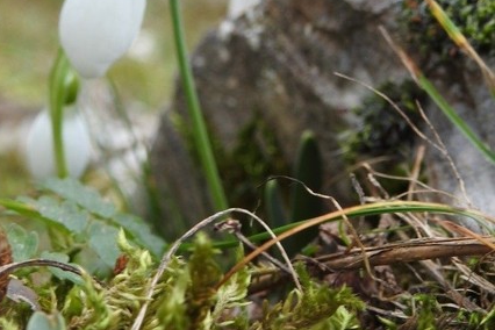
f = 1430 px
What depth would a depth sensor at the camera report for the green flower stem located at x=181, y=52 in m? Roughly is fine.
0.30
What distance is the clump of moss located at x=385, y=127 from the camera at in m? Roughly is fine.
0.30
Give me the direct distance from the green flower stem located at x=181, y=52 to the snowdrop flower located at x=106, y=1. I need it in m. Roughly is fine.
0.02
